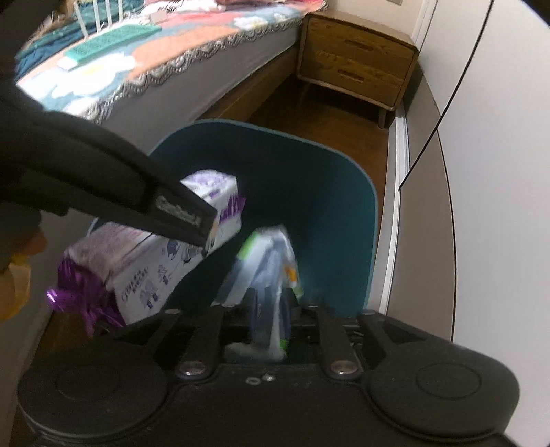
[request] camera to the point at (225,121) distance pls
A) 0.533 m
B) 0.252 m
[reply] B) 0.252 m
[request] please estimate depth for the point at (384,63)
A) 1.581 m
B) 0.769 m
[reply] B) 0.769 m
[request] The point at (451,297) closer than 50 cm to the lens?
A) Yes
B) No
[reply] A) Yes
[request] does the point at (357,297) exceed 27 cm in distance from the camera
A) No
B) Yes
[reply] A) No
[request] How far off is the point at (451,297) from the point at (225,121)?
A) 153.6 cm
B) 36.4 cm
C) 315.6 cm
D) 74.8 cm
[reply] B) 36.4 cm
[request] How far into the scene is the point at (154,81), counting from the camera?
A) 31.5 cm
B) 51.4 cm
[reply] A) 31.5 cm
